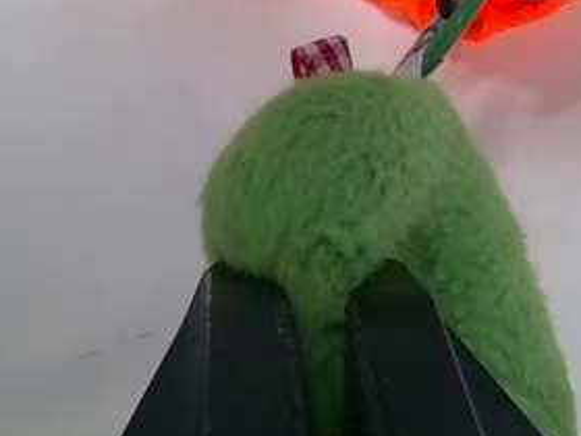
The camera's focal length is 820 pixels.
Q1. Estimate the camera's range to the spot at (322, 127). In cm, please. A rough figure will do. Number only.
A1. 8

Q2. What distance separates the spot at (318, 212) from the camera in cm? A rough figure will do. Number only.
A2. 8

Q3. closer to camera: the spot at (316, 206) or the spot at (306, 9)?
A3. spot at (316, 206)

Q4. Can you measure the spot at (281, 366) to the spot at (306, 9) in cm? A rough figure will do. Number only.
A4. 16

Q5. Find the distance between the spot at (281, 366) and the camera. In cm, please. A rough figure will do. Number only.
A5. 7

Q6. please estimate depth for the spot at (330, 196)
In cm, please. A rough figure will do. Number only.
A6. 8

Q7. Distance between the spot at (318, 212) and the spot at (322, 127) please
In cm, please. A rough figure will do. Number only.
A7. 1

